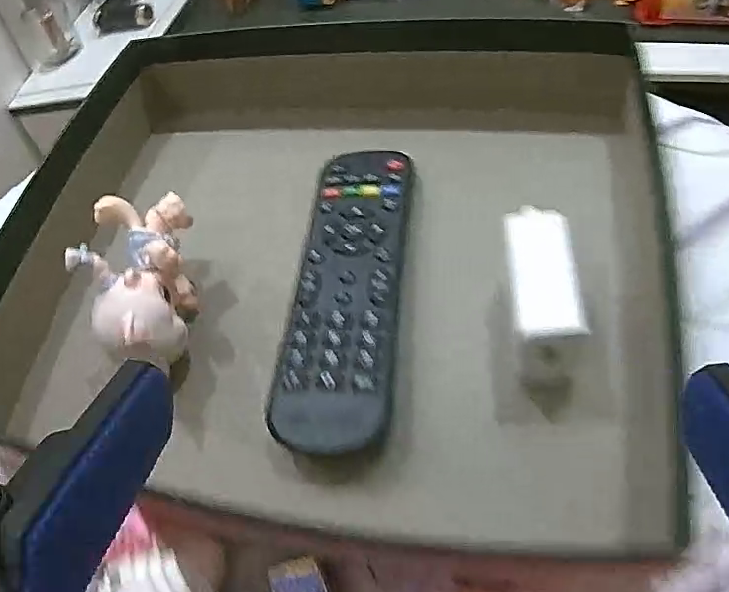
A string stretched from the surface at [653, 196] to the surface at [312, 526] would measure 16 centimeters.
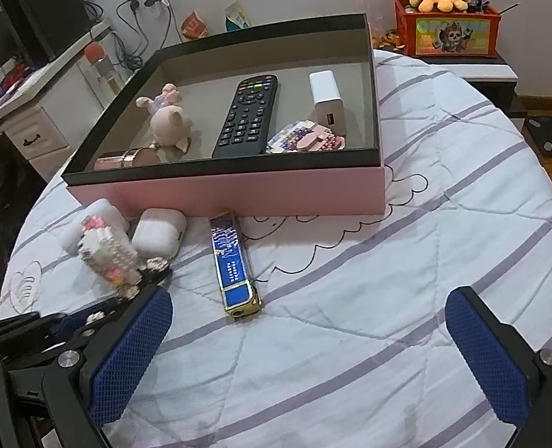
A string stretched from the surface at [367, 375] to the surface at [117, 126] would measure 34 centimeters.
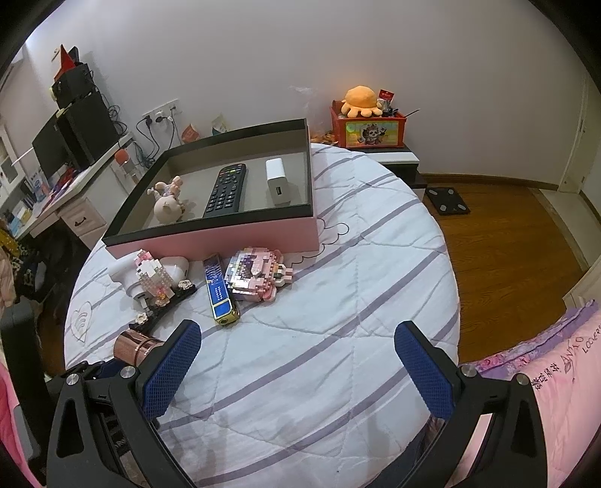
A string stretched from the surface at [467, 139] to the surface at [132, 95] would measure 204 centimeters.
